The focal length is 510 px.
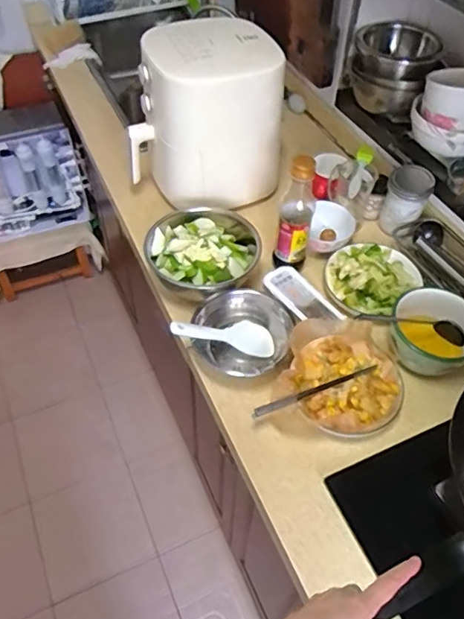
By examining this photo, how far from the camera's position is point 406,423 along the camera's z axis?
78.6 centimetres

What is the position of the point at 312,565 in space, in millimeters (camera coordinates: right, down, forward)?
(107, 338, 667)

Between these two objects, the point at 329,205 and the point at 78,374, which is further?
the point at 78,374

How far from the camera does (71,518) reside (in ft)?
4.67

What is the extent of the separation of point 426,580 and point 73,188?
1607mm

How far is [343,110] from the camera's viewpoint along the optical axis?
123.4cm

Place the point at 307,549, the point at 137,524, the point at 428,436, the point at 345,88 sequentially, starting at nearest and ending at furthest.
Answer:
the point at 307,549 → the point at 428,436 → the point at 345,88 → the point at 137,524

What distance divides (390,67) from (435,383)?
2.224ft

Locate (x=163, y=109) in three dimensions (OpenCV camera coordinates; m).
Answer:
(-0.127, -0.372, 0.961)

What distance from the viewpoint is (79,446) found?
5.083ft

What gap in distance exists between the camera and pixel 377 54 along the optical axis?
3.603ft

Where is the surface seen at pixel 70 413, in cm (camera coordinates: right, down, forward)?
(-51.1, 32.9, 161.1)

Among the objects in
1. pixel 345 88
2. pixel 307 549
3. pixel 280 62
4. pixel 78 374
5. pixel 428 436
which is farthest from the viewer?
pixel 78 374

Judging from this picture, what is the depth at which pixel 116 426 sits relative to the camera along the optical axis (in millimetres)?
1576

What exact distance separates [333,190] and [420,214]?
18.2 cm

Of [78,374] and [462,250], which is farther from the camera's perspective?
[78,374]

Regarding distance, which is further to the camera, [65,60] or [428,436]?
[65,60]

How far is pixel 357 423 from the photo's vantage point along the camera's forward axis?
750 mm

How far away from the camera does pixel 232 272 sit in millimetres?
937

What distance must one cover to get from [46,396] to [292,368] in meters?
1.11

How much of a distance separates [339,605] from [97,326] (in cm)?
147.0

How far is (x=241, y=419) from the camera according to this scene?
2.607ft

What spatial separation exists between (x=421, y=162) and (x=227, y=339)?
587mm
